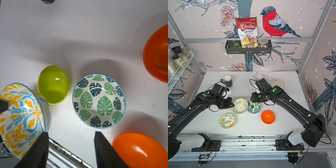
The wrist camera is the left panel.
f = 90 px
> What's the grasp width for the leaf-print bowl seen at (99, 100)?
4.7 inches.
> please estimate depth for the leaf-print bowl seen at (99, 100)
10.1 inches.
